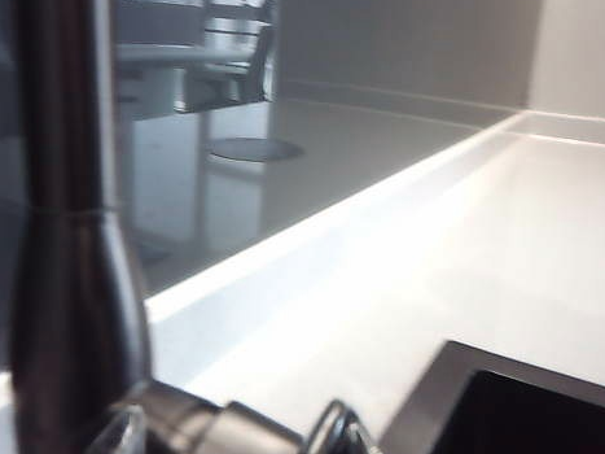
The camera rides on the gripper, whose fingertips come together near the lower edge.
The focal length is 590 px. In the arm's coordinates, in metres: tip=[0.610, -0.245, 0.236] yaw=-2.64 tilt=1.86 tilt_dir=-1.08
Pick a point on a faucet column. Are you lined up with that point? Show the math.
Faucet column: at (66, 210)
Going straight down, the gripper lands: below the image
Offset right in the image ≈ -0.053 m
Offset up in the image ≈ 0.068 m
Image right, in the arm's axes = (cos(yaw), sin(yaw)) = (cos(-2.64), sin(-2.64)) = (-0.877, -0.481)
Image up, in the arm's axes = (-sin(yaw), cos(yaw)) = (0.481, -0.877)
Move = offset right × image right + offset up × image up = -0.053 × (-0.877, -0.481) + 0.068 × (0.481, -0.877) = (0.079, -0.034) m
Goal = tip + move = (0.610, -0.245) + (0.079, -0.034) = (0.689, -0.279) m
Length of the move = √(0.079² + (-0.034)²) = 0.086 m
Lined up (within 0.02 m)? 0.086 ≥ 0.02, so no
